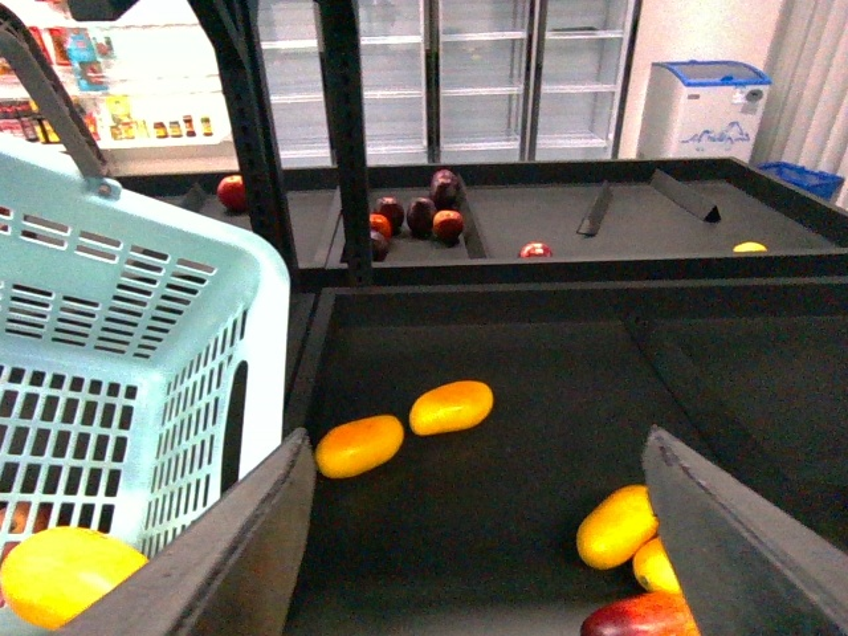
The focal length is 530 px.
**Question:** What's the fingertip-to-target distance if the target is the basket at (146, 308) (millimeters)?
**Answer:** 379 mm in a straight line.

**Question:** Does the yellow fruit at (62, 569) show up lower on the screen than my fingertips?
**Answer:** Yes.

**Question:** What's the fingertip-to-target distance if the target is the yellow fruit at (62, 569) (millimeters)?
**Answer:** 350 mm in a straight line.

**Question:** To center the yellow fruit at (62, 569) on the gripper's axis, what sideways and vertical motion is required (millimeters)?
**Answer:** Move the gripper 234 mm to the left and 226 mm down.

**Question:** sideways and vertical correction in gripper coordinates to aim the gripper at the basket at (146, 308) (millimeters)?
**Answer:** To center the basket at (146, 308) on the tool axis, the gripper moves 224 mm to the left and 122 mm down.

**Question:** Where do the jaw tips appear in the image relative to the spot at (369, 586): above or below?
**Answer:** The jaw tips appear above the spot at (369, 586) in the image.

